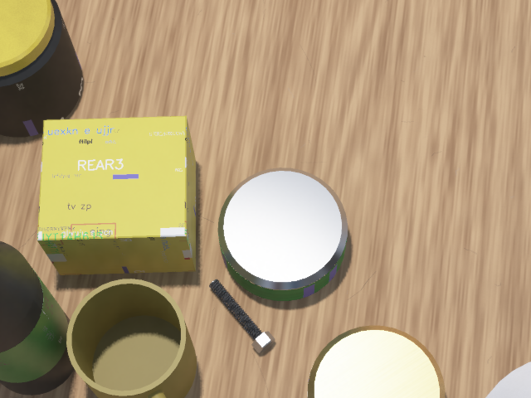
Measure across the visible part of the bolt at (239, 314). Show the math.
Physical span ≈ 5.9 cm
Opposite edges: (211, 282), (268, 348)
Span in the image = sqrt((268 - 211)^2 + (348 - 282)^2) = 87 px
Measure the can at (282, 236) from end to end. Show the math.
Physical span ≈ 8.8 cm
Opposite edges: (282, 167), (282, 300)
Span in the image = 300 - 167 = 133 px
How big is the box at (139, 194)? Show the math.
Physical span ≈ 10.5 cm
Opposite edges: (39, 197), (195, 193)
Span in the image = sqrt((195 - 39)^2 + (197 - 193)^2) = 156 px
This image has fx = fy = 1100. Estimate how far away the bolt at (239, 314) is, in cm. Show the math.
Depth = focal length * physical span / span in the image = 1100 * 5.9 / 87 = 74.6 cm
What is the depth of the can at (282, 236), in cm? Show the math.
Depth = focal length * physical span / span in the image = 1100 * 8.8 / 133 = 72.8 cm
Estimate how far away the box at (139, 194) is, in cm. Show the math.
Depth = focal length * physical span / span in the image = 1100 * 10.5 / 156 = 74.0 cm
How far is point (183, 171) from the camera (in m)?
0.690
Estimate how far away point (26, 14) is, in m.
0.700
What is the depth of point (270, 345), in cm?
72.1
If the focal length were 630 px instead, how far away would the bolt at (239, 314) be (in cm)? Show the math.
Depth = focal length * physical span / span in the image = 630 * 5.9 / 87 = 42.7 cm
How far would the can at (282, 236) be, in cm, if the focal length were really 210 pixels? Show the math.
Depth = focal length * physical span / span in the image = 210 * 8.8 / 133 = 13.9 cm
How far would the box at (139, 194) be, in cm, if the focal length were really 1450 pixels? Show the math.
Depth = focal length * physical span / span in the image = 1450 * 10.5 / 156 = 97.6 cm
